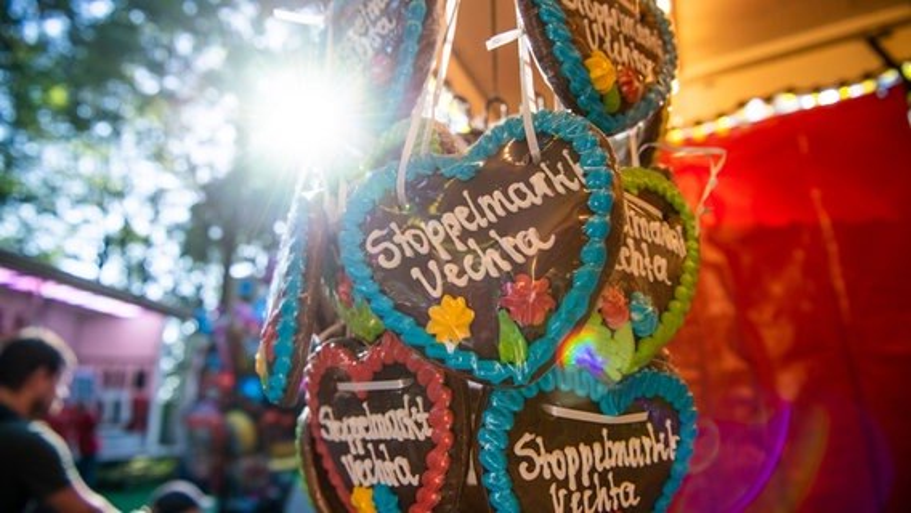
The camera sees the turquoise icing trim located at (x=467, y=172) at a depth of 476mm.
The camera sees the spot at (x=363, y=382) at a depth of 534mm.
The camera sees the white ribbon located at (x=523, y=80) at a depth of 505mm.
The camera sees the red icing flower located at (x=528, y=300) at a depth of 434mm.
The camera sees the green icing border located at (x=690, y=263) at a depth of 571mm.
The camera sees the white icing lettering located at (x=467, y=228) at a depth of 464mm.
